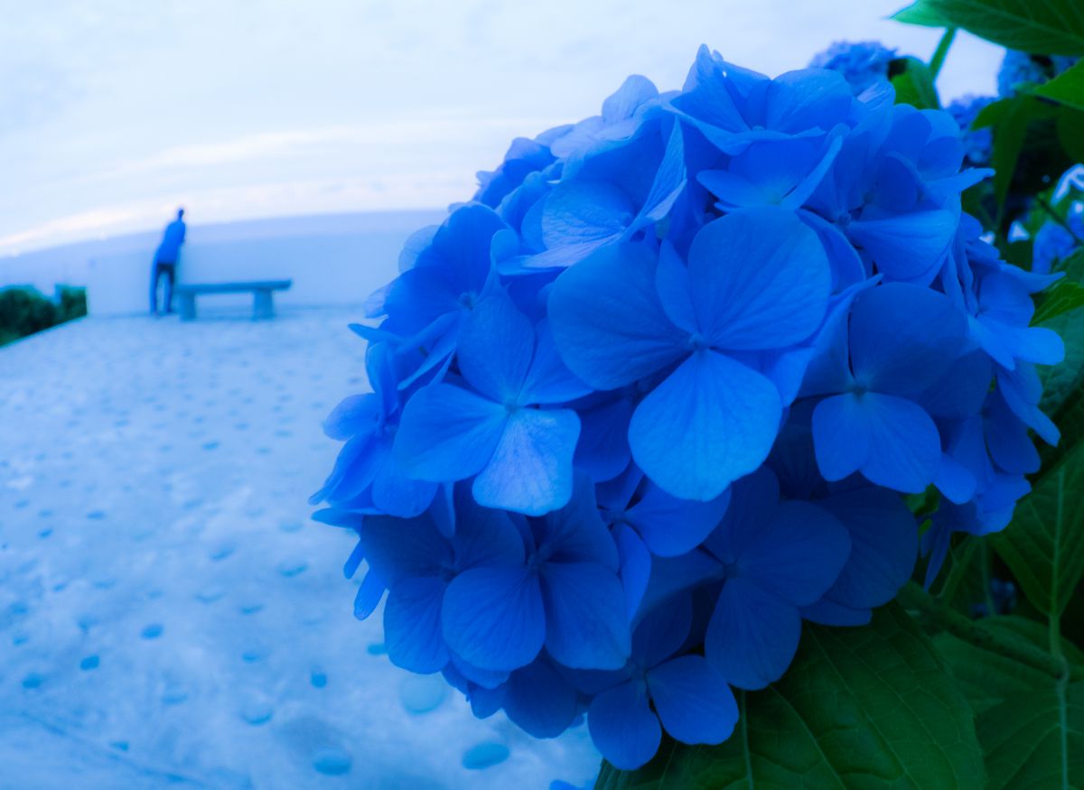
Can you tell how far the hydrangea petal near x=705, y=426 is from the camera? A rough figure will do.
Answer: ~0.22 meters.
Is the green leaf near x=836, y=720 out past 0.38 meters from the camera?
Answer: No.
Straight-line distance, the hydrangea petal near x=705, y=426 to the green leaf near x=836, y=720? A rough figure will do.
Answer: ~0.09 meters.
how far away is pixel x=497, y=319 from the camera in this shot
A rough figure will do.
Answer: ~0.24 meters.
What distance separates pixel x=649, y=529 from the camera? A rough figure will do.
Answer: ~0.24 meters.
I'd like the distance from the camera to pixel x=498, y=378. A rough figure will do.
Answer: ~0.24 meters.
